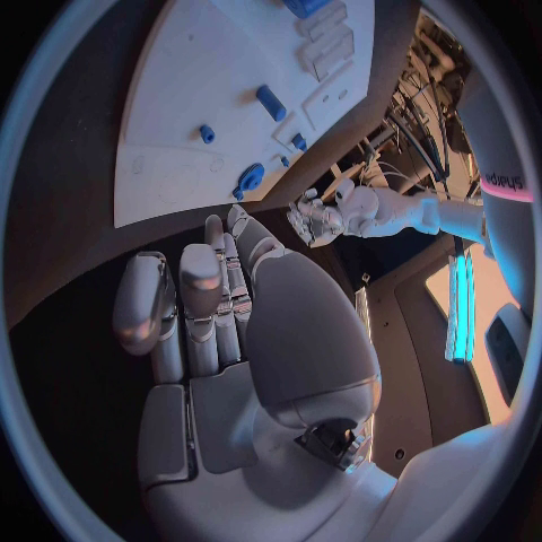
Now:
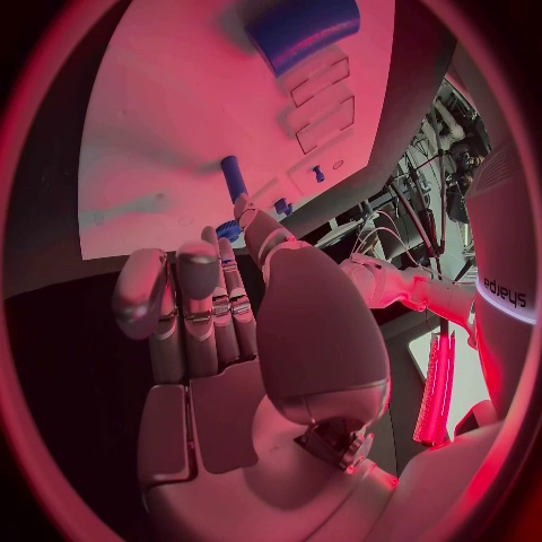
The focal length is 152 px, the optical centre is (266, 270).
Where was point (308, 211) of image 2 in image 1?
[318, 151]
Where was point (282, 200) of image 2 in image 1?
[299, 135]
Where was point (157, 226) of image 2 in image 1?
[191, 171]
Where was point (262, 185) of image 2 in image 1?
[283, 119]
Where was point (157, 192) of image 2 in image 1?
[197, 126]
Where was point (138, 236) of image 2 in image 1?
[171, 187]
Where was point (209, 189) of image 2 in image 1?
[241, 123]
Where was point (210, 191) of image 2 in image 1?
[242, 125]
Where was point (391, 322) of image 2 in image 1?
[406, 262]
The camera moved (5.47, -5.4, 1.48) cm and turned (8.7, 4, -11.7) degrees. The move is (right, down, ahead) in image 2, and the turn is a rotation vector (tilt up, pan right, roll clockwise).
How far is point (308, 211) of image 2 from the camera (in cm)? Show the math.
In image 1: (318, 151)
Lens distortion: too large to triangulate
Depth by eye ≈ 43.3 cm
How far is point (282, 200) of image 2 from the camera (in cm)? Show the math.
In image 1: (299, 135)
Lens distortion: too large to triangulate
Depth by eye ≈ 26.7 cm
